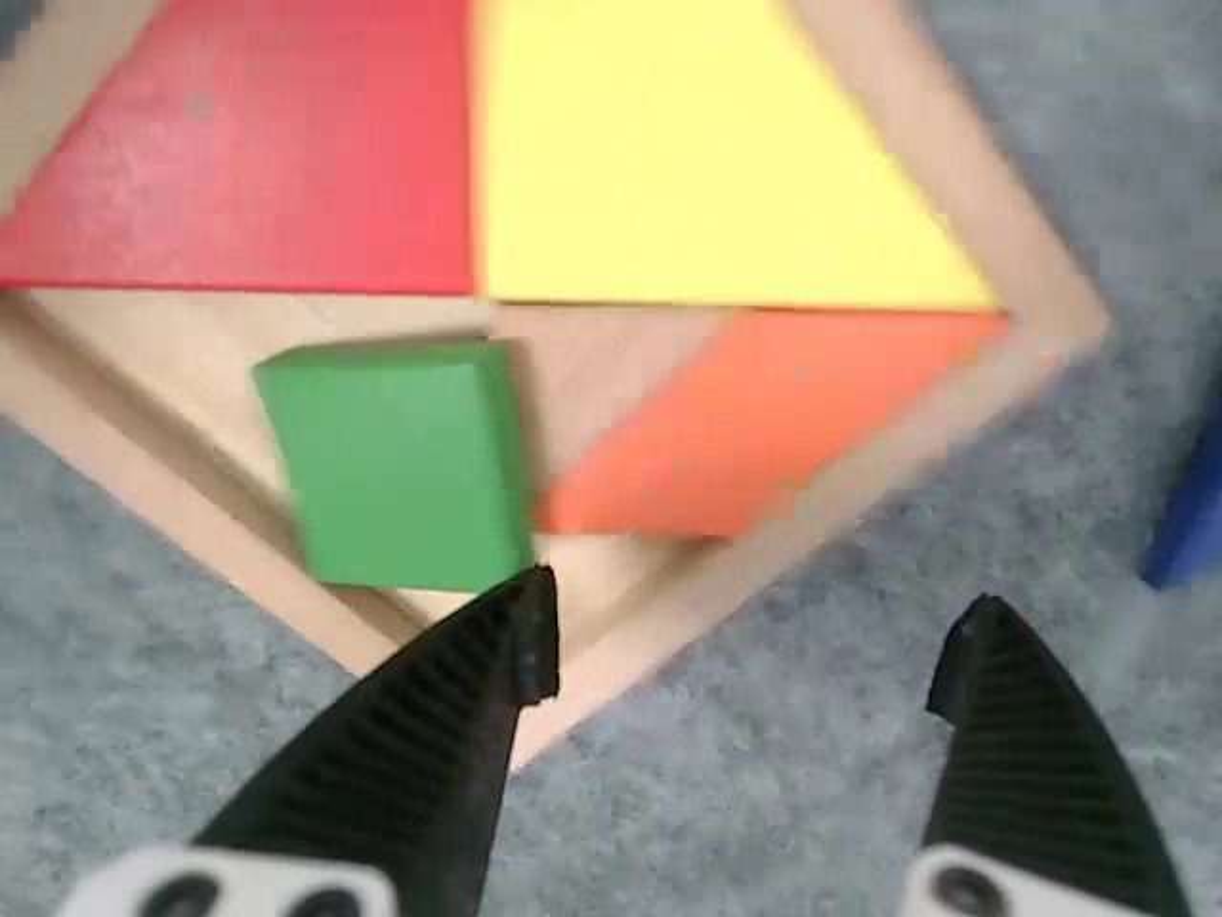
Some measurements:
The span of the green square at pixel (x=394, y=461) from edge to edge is 3.5 cm.
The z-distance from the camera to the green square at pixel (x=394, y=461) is 12.7 cm.
